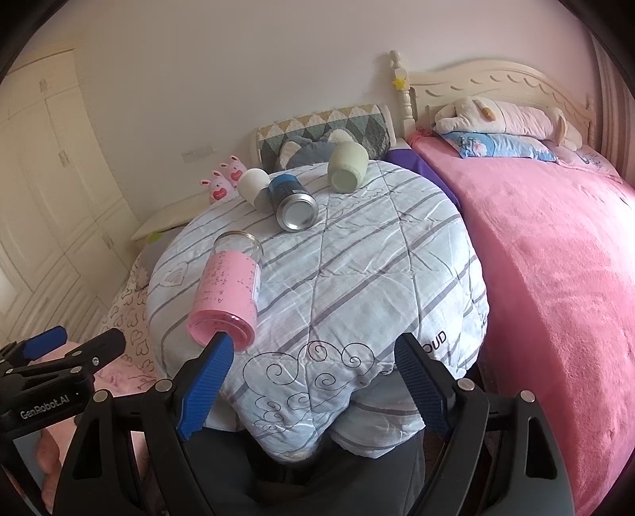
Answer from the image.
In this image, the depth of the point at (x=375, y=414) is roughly 10 in.
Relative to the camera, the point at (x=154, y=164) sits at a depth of 56 in.
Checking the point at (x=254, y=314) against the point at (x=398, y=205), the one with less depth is the point at (x=254, y=314).
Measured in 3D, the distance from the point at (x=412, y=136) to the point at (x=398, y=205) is 41 in.
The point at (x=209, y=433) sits 14 in from the camera.
